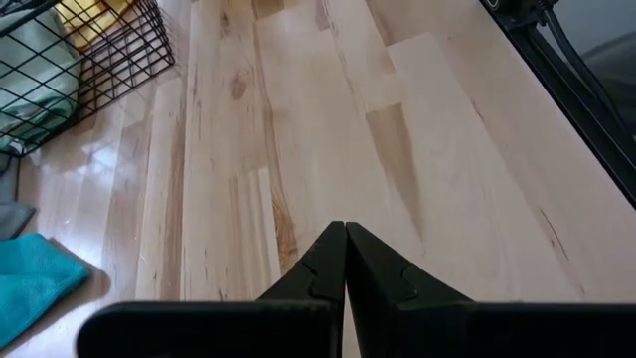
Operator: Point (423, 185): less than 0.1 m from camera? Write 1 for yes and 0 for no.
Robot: 0
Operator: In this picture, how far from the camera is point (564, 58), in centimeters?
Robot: Approximately 24.9 cm.
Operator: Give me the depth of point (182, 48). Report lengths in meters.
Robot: Point (182, 48) sits about 0.416 m away.
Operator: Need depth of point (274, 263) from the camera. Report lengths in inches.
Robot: It's roughly 9.7 in from the lens.
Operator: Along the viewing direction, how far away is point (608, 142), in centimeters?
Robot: The camera is 21.3 cm from point (608, 142).
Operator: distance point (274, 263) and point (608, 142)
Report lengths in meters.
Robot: Approximately 0.246 m.
